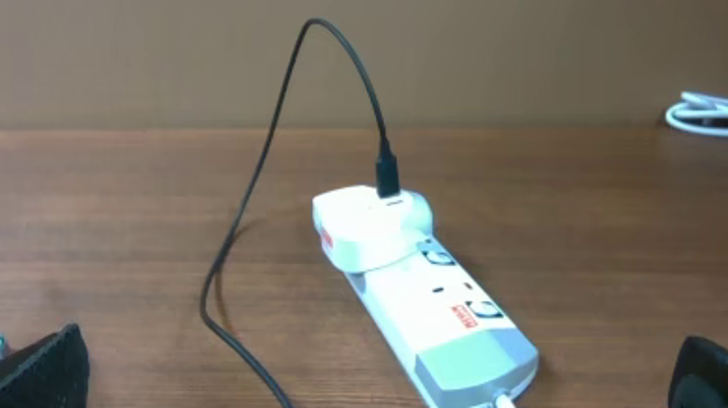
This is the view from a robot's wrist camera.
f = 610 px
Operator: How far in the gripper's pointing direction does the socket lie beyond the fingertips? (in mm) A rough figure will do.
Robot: around 210 millimeters
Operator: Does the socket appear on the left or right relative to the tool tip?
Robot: right
